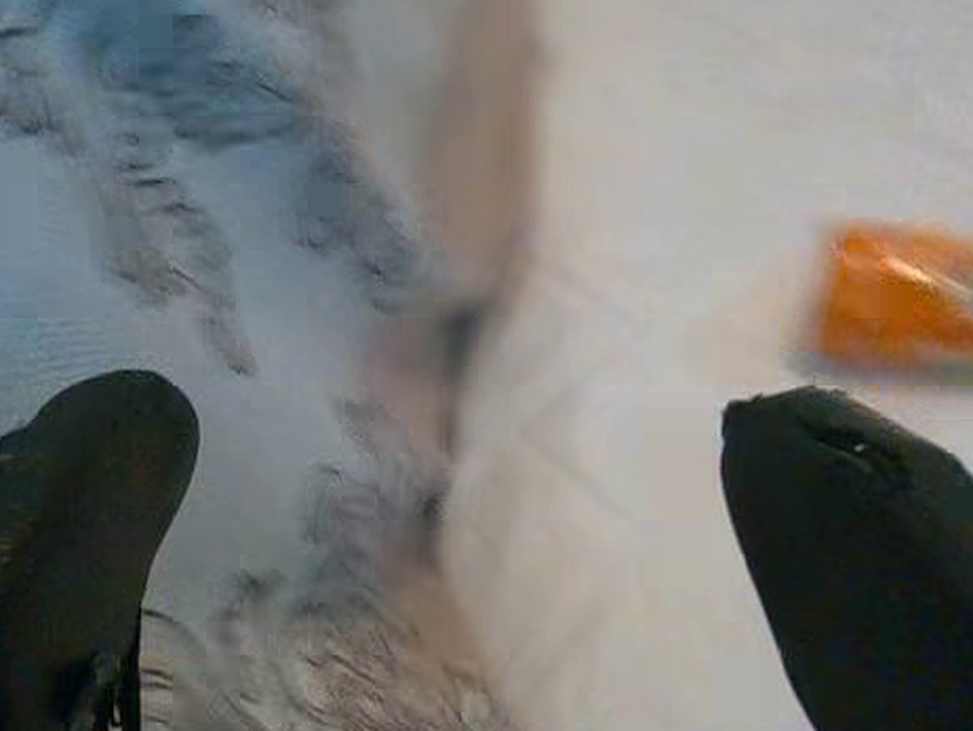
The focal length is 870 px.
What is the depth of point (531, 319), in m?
0.46
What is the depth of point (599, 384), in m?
0.41
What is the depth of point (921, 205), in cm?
45.6
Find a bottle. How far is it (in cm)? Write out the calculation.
Location: (923, 291)
Edge pixels: (924, 379), (944, 231)
Size in pixels = √((944 - 924)² + (379 - 231)²) = 149 px
Physical size ≈ 6.1 cm
Depth = focal length × physical size / size in pixels = 870 × 6.1 / 149 = 35.6 cm
